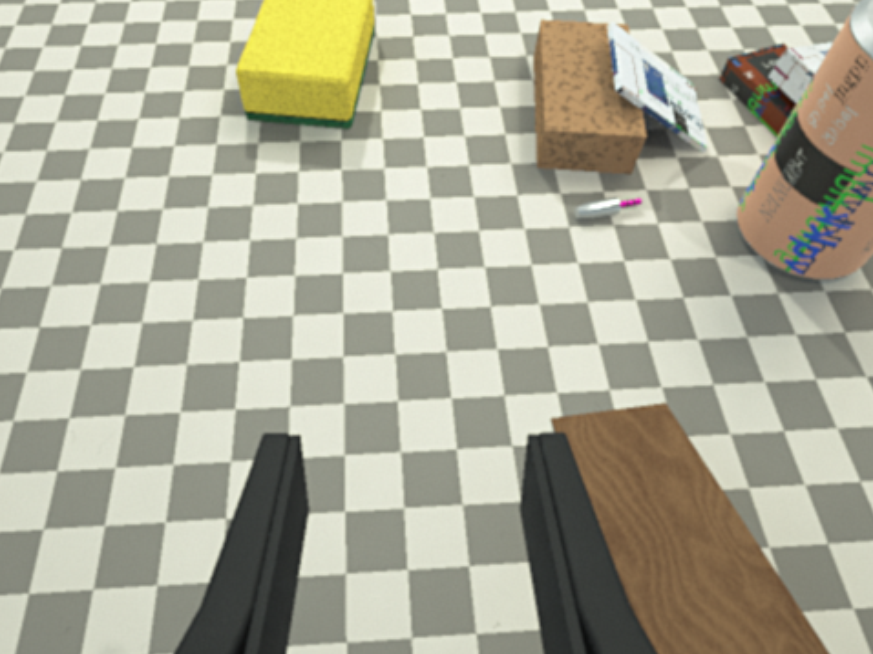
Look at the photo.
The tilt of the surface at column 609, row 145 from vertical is 0 degrees.
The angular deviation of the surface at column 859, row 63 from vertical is 0 degrees.
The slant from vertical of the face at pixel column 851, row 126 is 0 degrees.
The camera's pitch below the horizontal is 58 degrees.
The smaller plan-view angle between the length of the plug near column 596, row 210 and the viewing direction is 71 degrees.
